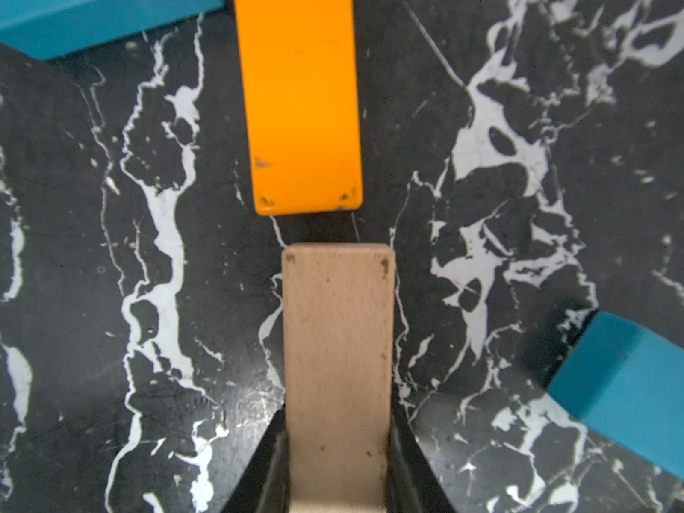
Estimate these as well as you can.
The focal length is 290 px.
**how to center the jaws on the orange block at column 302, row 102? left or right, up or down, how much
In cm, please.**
Adjust 1.0 centimeters to the left and 8.9 centimeters up.

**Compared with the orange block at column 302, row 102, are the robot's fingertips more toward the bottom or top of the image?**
The robot's fingertips are nearer the bottom of the image than the orange block at column 302, row 102.

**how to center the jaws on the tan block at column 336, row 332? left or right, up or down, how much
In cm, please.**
Adjust 0.2 centimeters to the left and 4.2 centimeters up.

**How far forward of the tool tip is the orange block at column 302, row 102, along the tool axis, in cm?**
Looks like 1.3 centimeters.

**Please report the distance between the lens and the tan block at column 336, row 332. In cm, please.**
Approximately 7.0 centimeters.

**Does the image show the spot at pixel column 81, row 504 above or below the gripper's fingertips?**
In the image, the spot at pixel column 81, row 504 is below the gripper's fingertips.

